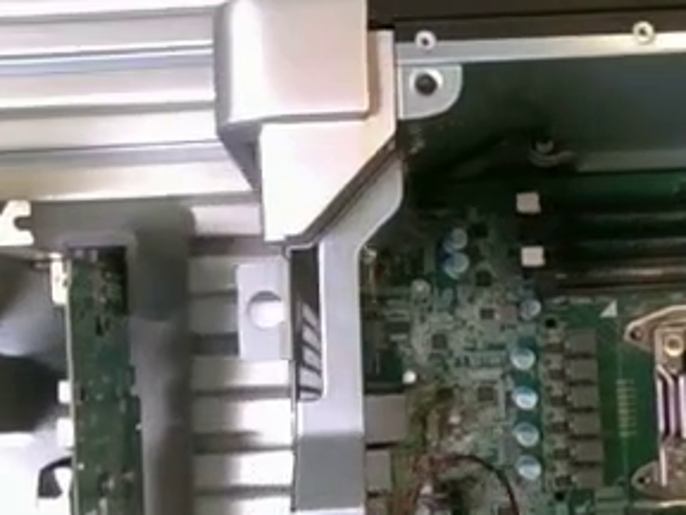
The distance between the lens and the spot at [448, 506] is 34.3 cm.
The distance from the spot at [448, 506] to the spot at [608, 34] is 19.2 cm.
Between the spot at [639, 447] and the spot at [320, 299], the more distant from the lens is the spot at [639, 447].
As the crow flies, the spot at [320, 299] to the spot at [8, 301] is 20.4 cm.
The camera is separated from the spot at [646, 373] by 35.1 cm.
Going straight from the spot at [639, 447] to the spot at [646, 373] covers 2.8 cm.
As for the spot at [608, 34] and the spot at [8, 301], the farther away is the spot at [8, 301].
The spot at [510, 163] sits 33.8 cm from the camera.
